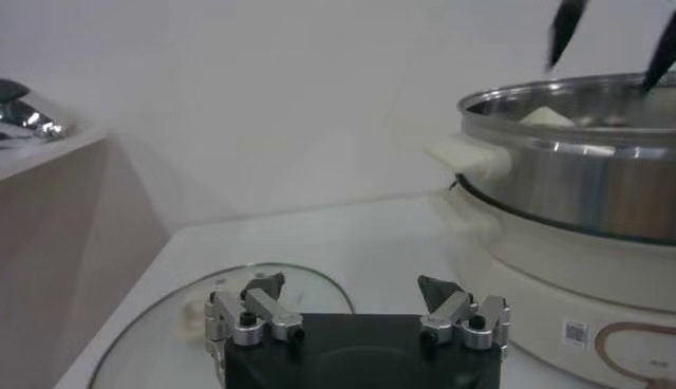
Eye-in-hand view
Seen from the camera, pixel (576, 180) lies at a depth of 24 centimeters.
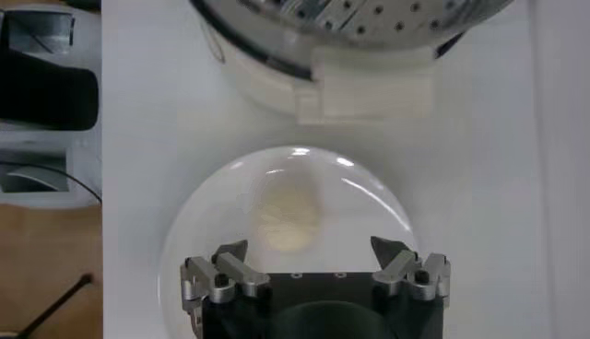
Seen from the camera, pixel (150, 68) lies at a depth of 38 centimeters.
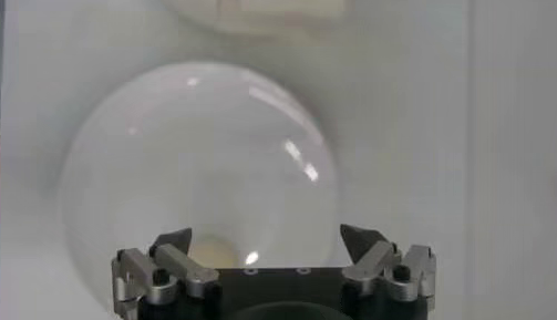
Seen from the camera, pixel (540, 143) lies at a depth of 56 centimeters.
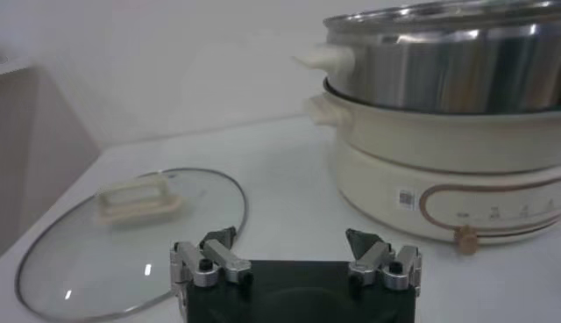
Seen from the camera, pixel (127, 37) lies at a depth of 58 centimeters.
